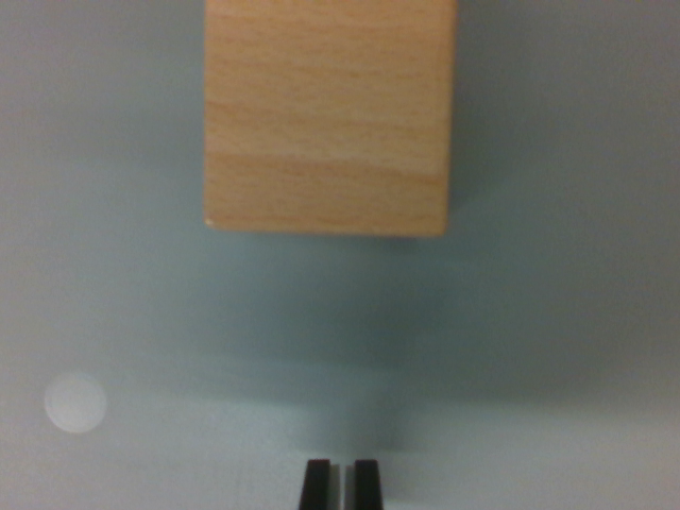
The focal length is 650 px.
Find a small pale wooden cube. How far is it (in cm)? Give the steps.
Pixel: (329, 90)
Endpoints: (205, 115), (449, 118)
Span in the image = √((449 − 205)² + (118 − 115)²) = 244 px
True span ≈ 4.4 cm
Depth = focal length × true span ÷ span in the image = 650 × 4.4 ÷ 244 = 11.7 cm
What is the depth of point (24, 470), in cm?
16.6
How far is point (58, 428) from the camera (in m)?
0.17
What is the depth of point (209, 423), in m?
0.16
